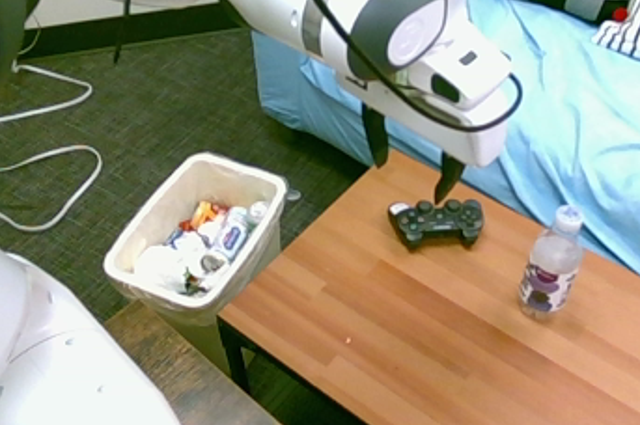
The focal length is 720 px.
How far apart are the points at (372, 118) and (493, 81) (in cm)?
18.0
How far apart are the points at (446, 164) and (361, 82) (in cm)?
12.5
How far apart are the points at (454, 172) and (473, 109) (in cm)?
12.2
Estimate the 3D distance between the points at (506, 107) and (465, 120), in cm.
4.1
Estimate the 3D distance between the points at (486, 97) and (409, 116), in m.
0.101
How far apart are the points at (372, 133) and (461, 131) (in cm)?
14.8
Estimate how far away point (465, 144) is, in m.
0.691
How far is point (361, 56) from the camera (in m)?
0.547
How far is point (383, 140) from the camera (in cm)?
81.5
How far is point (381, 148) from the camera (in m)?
0.821
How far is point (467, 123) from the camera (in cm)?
67.0
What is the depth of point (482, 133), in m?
0.661
